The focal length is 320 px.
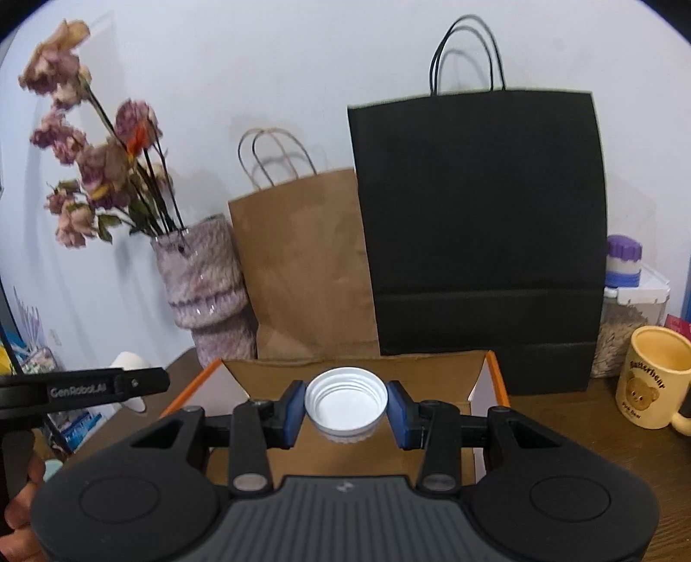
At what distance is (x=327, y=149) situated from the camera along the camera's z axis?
39.5cm

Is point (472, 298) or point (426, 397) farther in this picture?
point (426, 397)

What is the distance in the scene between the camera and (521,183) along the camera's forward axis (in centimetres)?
24.7

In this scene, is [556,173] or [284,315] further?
[284,315]

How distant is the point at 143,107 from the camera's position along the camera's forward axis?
0.254 meters

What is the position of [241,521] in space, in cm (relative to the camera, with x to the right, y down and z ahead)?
(-1.8, 3.5, 4.4)

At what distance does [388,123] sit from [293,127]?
187 millimetres

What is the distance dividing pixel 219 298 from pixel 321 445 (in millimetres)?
255

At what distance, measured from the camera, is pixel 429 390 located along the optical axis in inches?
13.32

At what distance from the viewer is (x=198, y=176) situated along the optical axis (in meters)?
0.470

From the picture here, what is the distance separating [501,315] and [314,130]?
333 millimetres

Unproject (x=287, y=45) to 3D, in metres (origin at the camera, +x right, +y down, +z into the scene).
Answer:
(-0.085, -0.379, 0.333)

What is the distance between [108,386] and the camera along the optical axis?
127mm

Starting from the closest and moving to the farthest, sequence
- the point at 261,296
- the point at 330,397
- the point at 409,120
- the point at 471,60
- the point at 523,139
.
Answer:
the point at 330,397 → the point at 523,139 → the point at 409,120 → the point at 471,60 → the point at 261,296

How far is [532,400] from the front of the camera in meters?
0.313

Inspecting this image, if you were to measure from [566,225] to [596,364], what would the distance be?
180 millimetres

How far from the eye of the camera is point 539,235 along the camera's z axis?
10.21 inches

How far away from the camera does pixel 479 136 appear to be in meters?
0.244

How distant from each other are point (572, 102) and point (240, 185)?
457mm

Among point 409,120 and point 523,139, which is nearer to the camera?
point 523,139

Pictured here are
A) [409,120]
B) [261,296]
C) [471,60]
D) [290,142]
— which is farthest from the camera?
[261,296]

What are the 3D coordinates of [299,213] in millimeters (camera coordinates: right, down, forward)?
(-59, -123, 385)

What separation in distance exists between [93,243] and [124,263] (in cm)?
15.7
